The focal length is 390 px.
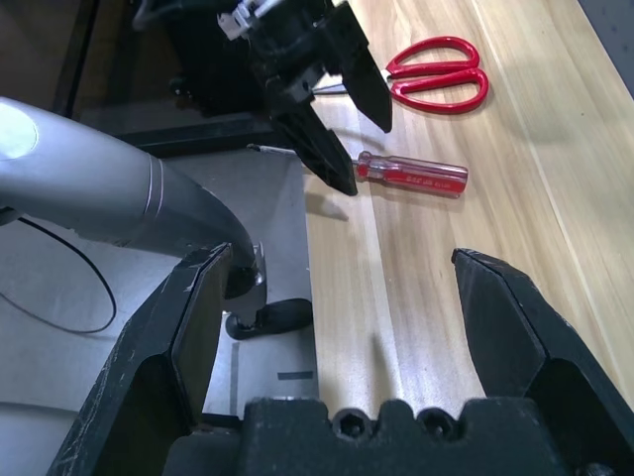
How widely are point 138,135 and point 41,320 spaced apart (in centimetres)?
53.6

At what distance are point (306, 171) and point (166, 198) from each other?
0.510 feet

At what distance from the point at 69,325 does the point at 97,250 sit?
202 mm

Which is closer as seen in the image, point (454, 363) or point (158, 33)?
point (454, 363)

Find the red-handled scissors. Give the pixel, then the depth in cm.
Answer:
[436, 84], 35.3 cm

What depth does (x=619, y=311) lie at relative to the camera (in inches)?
10.37

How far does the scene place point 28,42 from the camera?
4.431ft

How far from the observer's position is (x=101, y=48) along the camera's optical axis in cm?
133.1

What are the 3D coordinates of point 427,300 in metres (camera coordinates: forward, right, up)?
(0.277, 0.083, -0.044)

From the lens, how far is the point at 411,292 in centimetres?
28.0

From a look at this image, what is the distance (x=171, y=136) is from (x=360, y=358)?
95.0cm

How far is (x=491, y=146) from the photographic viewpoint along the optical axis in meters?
0.33

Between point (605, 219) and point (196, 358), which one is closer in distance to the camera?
point (196, 358)

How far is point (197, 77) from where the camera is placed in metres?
1.02

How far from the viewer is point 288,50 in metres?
0.22

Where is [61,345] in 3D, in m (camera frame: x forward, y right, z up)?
(0.946, -0.605, -0.258)

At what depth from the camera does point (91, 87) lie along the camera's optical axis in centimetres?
125.2

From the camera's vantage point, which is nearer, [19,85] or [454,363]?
[454,363]
